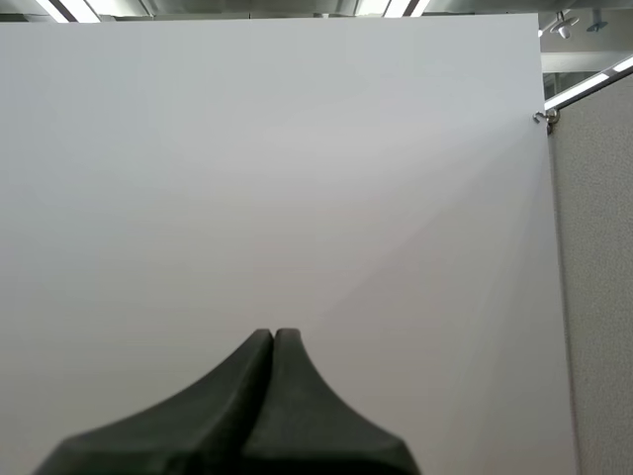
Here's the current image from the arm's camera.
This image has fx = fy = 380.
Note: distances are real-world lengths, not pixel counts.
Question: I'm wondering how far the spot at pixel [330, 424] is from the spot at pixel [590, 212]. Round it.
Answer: Around 61 centimeters

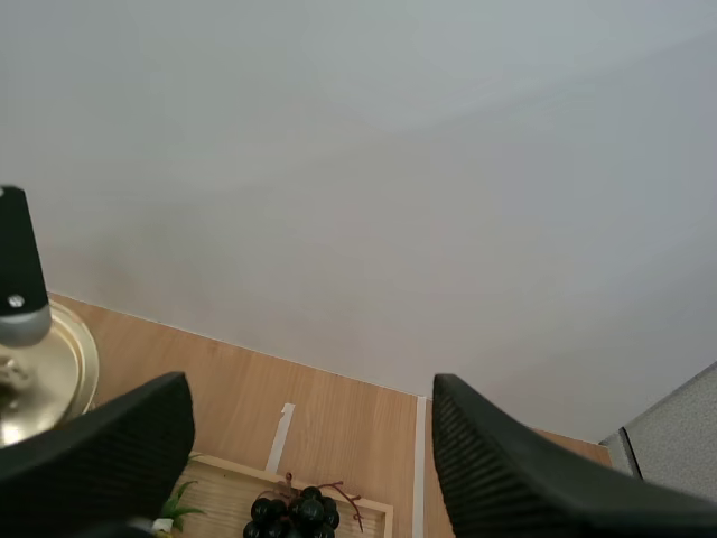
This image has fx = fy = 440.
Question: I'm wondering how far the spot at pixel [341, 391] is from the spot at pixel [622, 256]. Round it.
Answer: Around 35 centimeters

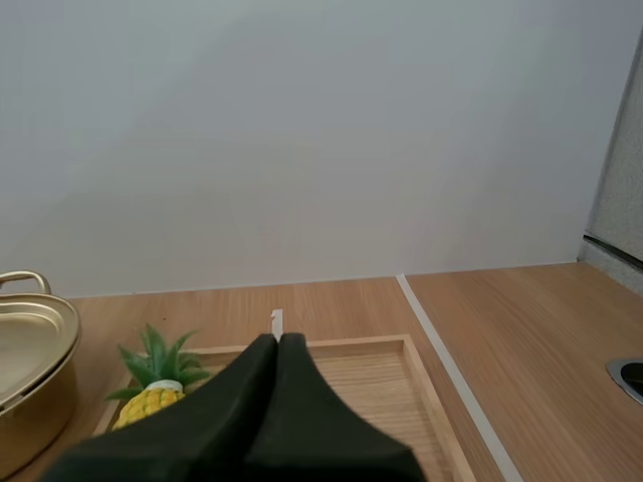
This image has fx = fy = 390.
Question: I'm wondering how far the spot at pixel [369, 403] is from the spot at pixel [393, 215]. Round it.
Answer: Around 24 centimeters

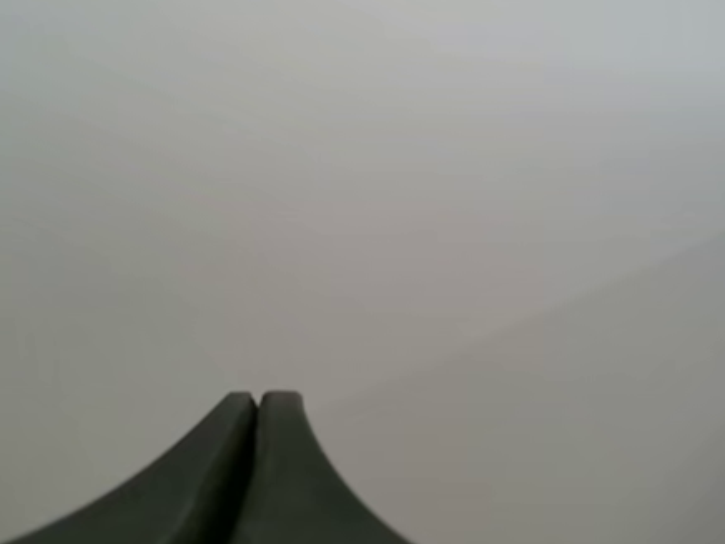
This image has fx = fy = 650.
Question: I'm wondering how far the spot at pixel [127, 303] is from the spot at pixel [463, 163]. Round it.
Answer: Around 22 centimeters

